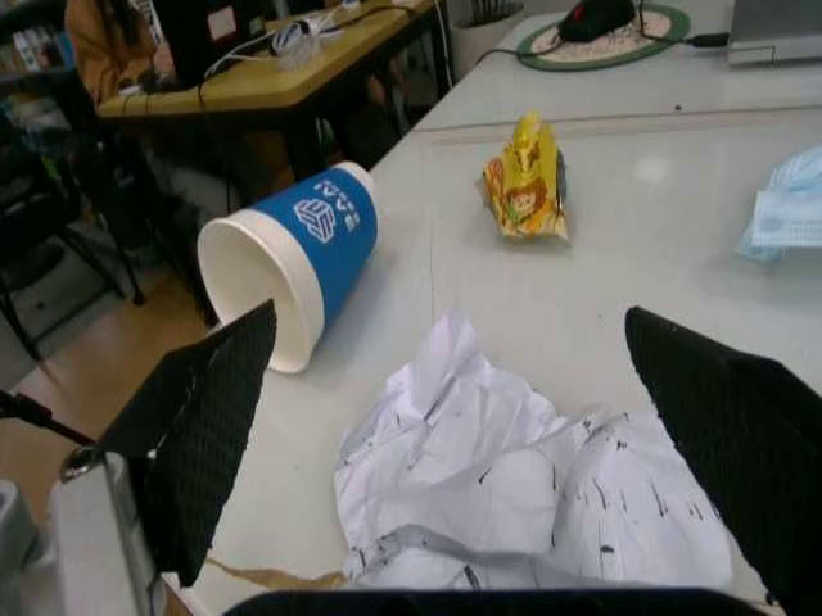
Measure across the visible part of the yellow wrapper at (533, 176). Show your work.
True size: about 5.7 cm
Edge pixels: (481, 180), (564, 175)
Apparent size = sqrt((564 - 481)^2 + (180 - 175)^2) = 83 px
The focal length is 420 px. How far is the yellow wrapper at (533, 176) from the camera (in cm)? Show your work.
Depth = focal length * true size / apparent size = 420 * 5.7 / 83 = 28.8 cm
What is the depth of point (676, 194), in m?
0.28
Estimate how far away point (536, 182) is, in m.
0.30
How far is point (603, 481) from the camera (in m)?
0.15
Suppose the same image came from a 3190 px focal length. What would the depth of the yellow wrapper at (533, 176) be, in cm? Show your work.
Depth = focal length * true size / apparent size = 3190 * 5.7 / 83 = 219.1 cm
